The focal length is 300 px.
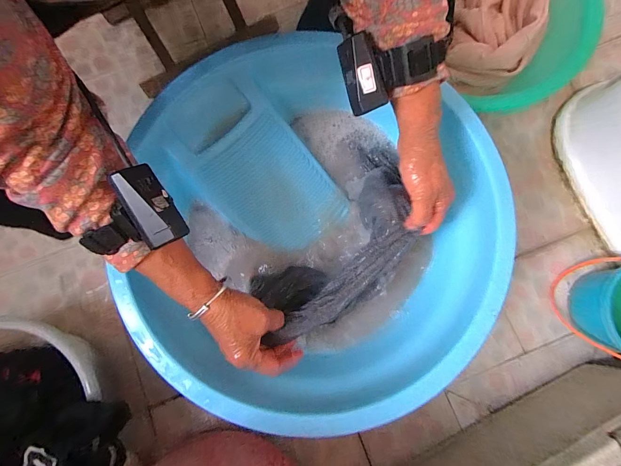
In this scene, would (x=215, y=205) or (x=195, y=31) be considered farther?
(x=195, y=31)

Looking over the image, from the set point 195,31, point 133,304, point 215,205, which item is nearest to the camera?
point 133,304

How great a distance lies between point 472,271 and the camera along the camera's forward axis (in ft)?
1.273

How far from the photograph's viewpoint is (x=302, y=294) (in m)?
0.426

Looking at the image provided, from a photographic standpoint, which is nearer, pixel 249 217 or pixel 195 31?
pixel 249 217

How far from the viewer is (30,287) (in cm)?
52.4

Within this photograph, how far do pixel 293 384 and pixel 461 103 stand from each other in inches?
16.81

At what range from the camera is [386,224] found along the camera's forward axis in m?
0.370

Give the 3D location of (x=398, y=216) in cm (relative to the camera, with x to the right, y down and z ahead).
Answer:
(10.6, -2.0, 36.6)

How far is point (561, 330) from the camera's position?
1.644 ft

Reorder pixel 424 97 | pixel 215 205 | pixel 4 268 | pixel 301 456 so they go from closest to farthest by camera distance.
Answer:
1. pixel 424 97
2. pixel 215 205
3. pixel 301 456
4. pixel 4 268

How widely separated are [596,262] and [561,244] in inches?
2.37

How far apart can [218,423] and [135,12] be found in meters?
0.690

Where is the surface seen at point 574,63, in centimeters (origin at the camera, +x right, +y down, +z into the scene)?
(39.4, -25.2, 45.4)

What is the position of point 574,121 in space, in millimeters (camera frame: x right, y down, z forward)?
(465, -196, 536)

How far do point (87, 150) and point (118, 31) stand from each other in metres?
0.514

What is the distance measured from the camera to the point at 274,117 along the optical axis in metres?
0.436

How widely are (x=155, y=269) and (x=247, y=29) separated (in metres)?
0.485

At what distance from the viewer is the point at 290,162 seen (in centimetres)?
45.2

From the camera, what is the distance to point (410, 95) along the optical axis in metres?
0.308

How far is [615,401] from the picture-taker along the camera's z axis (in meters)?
0.390

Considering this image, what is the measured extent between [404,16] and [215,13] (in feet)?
1.614
